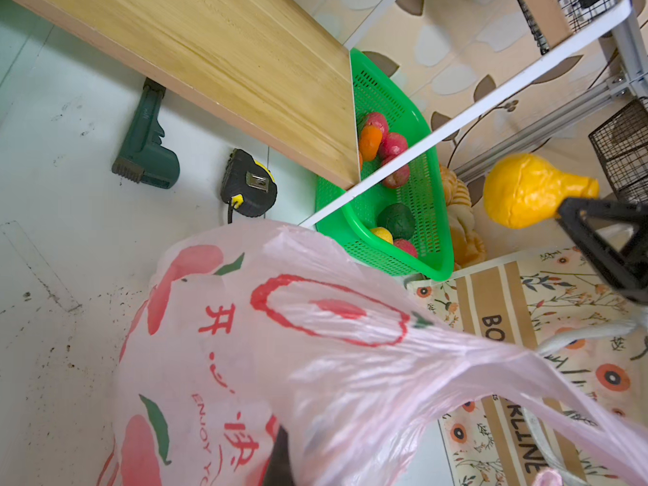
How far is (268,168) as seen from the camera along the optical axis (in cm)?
47.7

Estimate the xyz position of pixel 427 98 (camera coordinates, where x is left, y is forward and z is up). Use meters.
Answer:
(-0.221, 0.723, 0.288)

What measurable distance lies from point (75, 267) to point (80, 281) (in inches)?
0.50

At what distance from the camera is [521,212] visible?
0.965 ft

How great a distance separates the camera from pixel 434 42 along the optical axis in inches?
24.24

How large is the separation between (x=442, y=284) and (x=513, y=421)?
0.212m

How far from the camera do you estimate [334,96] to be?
346 millimetres

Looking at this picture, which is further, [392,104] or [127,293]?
[392,104]

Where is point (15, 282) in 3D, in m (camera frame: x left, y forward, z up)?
(0.247, 0.239, -0.029)

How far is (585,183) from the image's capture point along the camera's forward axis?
295 mm

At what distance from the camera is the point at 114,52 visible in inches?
7.73

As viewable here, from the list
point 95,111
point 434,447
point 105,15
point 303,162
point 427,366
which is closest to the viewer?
point 427,366

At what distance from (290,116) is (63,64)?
25.9 cm

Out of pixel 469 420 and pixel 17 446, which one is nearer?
pixel 17 446

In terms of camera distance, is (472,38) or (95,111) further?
(472,38)

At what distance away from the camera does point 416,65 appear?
655 millimetres

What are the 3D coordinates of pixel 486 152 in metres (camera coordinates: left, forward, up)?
(-0.424, 0.885, 0.220)

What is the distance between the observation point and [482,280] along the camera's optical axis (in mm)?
521

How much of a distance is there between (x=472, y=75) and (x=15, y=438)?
83.2 cm

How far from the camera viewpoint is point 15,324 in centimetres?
23.0

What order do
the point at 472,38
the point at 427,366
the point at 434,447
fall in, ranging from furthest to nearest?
the point at 472,38, the point at 434,447, the point at 427,366

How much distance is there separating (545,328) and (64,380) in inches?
21.42

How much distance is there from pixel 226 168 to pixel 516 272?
0.431m
